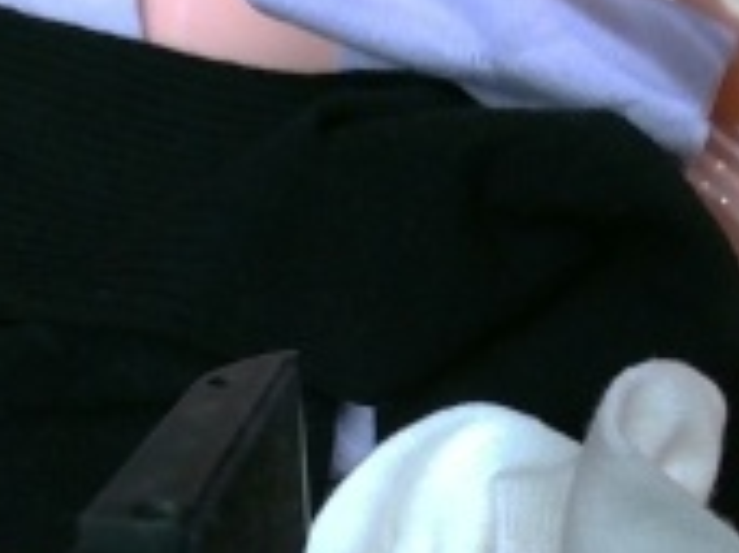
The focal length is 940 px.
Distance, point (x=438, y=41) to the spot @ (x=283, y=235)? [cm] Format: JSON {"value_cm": 5.0}
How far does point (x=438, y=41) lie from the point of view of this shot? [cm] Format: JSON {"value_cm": 18.9}
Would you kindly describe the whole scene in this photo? This is a slightly blurry close-up in which a large piece of black, ribbed fabric fills most of the view. White fabric is bunched at the lower right, and pale lavender fabric lies along the top. A dark, angular gripper part reaches in from the bottom left.
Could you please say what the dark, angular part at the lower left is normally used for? Gripping and picking things up.
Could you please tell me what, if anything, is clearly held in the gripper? Nothing is clearly held.
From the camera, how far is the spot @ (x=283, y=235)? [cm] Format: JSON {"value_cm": 17.8}
